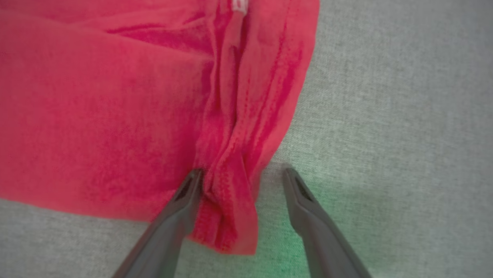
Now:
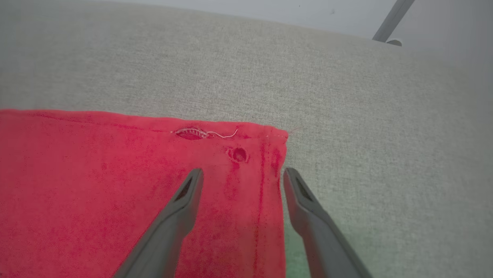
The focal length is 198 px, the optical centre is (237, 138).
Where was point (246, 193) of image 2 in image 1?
[248, 95]
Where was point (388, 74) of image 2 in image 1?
out of view
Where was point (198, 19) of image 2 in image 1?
out of view
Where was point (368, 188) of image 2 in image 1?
[405, 100]
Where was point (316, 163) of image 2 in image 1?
[346, 62]
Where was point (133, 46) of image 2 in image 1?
out of view
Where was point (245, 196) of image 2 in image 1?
[246, 98]
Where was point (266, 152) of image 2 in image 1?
[280, 39]
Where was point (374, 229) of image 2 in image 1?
[402, 149]
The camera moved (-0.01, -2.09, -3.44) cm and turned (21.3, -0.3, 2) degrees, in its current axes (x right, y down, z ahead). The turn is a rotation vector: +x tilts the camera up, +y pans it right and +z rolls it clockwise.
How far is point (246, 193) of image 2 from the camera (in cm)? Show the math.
In image 1: (248, 95)
Lens distortion: small
Corrected for the turn = (248, 95) rotated by (-21.3, 0.3, -2) degrees = (249, 169)
Parallax in y = 169 − 193 = -24 px
Pixels from centre = 169 − 138 = 31 px
Depth = (focal length × move down − pixels from centre × move ahead) ÷ parallax = (198 × (-2.09) − 31 × (-3.44)) ÷ (-24) = (-413.82 − (-106.64)) ÷ (-24) = -307.18 ÷ (-24) = 12.8 cm
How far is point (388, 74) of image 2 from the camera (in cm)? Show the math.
In image 1: out of view, so can't triangulate
Estimated depth ≈ 22.1 cm
